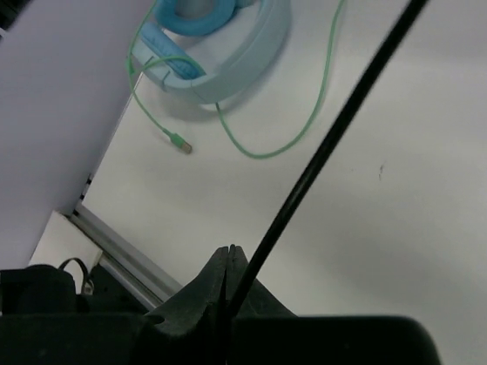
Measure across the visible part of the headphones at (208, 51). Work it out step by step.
Physical span: about 17.0 cm
Edge pixels: (131, 51), (277, 51)
Span in the image = 277 - 131 = 146 px
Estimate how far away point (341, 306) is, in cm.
27.6
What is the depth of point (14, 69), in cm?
49.0
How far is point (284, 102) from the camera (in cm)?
36.7
